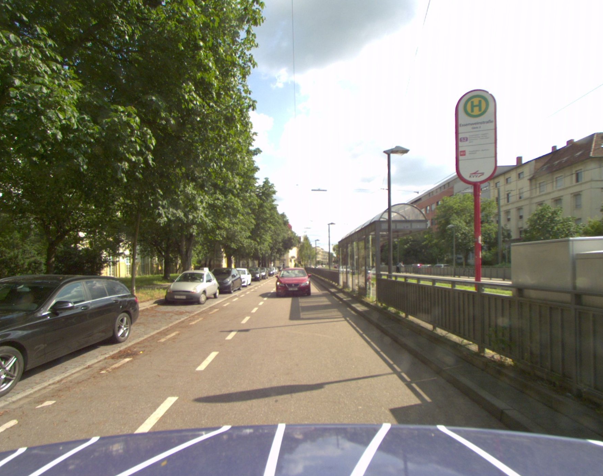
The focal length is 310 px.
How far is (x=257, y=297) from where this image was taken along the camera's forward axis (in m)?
16.6

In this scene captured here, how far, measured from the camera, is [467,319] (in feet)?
14.9

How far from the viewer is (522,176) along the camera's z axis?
197ft

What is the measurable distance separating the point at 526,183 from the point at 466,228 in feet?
69.6

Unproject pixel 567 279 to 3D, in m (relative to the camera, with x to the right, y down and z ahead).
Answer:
(2.42, 0.40, 2.98)

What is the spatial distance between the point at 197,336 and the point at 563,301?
6.90 metres

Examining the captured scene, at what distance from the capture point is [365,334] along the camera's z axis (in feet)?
23.4

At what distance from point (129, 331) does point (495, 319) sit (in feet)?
22.8

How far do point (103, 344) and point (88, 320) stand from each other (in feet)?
2.54

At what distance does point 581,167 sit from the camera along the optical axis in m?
46.9

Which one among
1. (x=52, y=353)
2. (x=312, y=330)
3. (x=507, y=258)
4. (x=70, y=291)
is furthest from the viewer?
(x=507, y=258)

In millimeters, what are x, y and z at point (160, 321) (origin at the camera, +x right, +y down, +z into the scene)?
(-4501, 2644, 9285)

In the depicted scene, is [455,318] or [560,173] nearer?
[455,318]

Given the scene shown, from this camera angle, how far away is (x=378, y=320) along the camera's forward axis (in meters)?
8.25

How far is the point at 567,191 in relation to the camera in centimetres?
4852

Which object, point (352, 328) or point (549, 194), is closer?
point (352, 328)

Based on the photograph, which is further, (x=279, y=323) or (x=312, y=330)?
(x=279, y=323)

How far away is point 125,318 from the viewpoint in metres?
6.55

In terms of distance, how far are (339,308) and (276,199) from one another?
29.4m

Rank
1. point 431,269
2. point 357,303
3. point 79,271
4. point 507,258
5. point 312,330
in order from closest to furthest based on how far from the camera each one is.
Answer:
1. point 312,330
2. point 357,303
3. point 79,271
4. point 431,269
5. point 507,258

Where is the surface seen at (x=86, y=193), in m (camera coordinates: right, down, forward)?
(-7.73, -1.56, 10.82)

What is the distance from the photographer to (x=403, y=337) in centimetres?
632

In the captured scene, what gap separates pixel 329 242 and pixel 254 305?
12.2 metres
